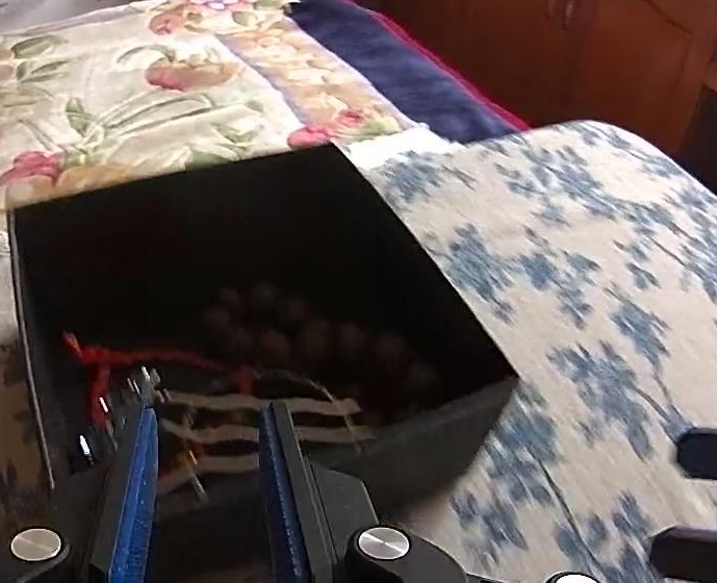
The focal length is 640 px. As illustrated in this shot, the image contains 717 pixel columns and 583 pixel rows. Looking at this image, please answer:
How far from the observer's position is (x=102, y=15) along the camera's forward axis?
3.771 ft

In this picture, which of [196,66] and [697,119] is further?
[697,119]

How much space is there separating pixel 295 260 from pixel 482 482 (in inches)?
4.55

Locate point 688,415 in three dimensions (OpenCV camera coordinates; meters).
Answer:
(0.146, 0.054, 0.249)

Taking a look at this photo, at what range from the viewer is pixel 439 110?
0.996m

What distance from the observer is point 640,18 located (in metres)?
1.205

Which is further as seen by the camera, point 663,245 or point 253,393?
point 663,245

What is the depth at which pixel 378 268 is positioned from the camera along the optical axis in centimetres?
23.4

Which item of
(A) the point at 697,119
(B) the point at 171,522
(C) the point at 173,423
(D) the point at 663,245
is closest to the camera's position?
(B) the point at 171,522

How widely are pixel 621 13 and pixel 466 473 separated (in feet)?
4.393

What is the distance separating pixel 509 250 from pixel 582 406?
9.1cm

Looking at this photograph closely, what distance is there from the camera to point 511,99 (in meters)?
1.609

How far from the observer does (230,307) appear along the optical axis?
0.797 feet

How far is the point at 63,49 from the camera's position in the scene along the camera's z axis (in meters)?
1.034

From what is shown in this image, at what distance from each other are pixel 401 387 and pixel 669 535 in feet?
0.336

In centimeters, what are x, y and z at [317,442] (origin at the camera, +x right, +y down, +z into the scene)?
(-1.2, 4.9, 20.2)

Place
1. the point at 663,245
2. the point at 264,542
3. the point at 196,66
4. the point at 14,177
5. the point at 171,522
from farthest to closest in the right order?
the point at 196,66
the point at 14,177
the point at 663,245
the point at 264,542
the point at 171,522

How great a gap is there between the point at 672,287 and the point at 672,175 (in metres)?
0.118

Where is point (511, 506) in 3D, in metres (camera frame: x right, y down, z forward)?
(0.056, 0.074, 0.212)

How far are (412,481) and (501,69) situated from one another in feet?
5.218

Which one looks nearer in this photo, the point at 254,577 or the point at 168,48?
the point at 254,577

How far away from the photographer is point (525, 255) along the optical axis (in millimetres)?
307

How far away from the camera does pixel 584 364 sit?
0.262m
